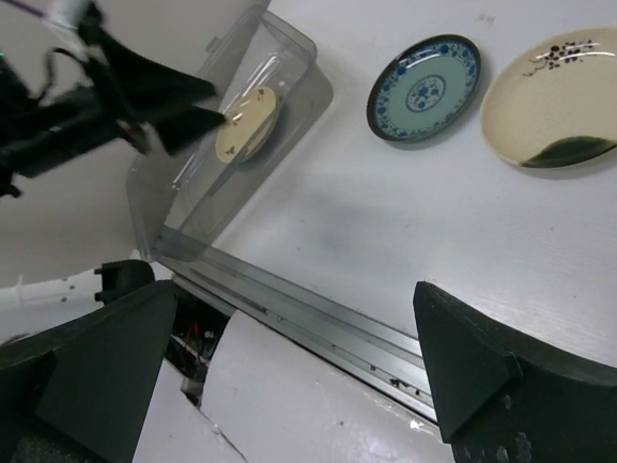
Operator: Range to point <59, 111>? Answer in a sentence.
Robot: Point <59, 111> has a depth from the camera of 38.0 centimeters.
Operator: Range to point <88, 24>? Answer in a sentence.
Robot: Point <88, 24> has a depth from the camera of 39.3 centimeters.
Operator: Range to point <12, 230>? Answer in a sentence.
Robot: Point <12, 230> has a depth from the camera of 73.3 centimeters.
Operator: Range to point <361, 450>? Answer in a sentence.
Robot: Point <361, 450> has a depth from the camera of 40.0 centimeters.
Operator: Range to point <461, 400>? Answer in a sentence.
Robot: Point <461, 400> has a depth from the camera of 10.3 centimeters.
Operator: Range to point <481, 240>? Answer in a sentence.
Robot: Point <481, 240> has a depth from the camera of 40.6 centimeters.
